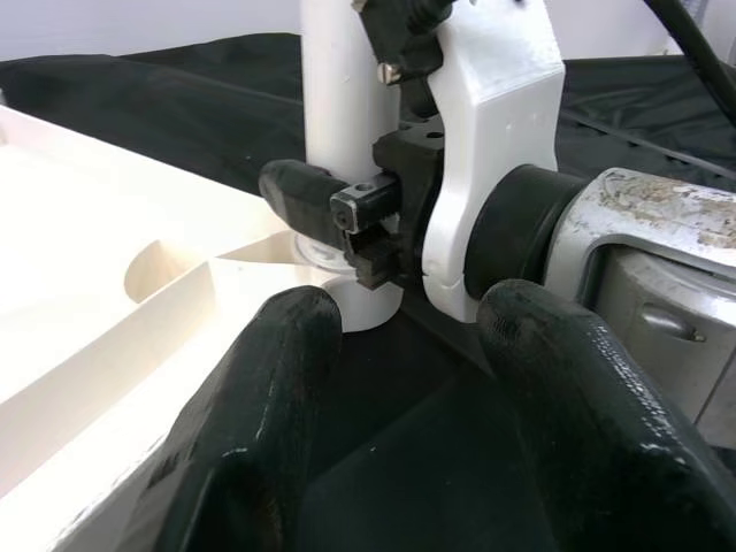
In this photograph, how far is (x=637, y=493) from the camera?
2.23 inches

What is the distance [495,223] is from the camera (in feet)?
0.41

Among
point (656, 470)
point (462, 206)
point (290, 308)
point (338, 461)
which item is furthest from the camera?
point (338, 461)

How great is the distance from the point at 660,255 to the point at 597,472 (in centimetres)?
5.7

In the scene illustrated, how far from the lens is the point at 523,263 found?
118mm

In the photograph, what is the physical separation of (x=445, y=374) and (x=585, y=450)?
153 mm

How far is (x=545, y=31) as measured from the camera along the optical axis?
0.12m

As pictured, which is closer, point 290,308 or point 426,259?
point 290,308

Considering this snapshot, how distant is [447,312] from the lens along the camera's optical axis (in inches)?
5.68

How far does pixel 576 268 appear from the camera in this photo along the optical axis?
109 mm

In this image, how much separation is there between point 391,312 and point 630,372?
6.40 inches

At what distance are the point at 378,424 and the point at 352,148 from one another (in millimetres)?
109

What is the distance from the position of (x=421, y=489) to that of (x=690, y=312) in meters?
0.12

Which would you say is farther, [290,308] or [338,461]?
[338,461]

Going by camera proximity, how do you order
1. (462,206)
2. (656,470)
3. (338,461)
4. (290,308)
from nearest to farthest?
(656,470) → (290,308) → (462,206) → (338,461)

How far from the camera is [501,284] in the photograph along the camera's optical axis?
0.309 ft

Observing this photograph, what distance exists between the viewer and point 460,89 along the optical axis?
0.11 m

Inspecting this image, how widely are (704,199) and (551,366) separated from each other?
61mm

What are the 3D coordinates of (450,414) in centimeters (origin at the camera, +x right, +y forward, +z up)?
(3.3, 19.7, -5.9)

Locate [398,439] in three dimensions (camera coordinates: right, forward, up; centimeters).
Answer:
(1.1, 18.6, -6.6)

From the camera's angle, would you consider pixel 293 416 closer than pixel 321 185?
Yes

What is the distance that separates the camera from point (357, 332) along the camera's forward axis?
0.755 feet

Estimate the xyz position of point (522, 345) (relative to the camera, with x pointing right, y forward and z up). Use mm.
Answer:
(26, 81, -13)
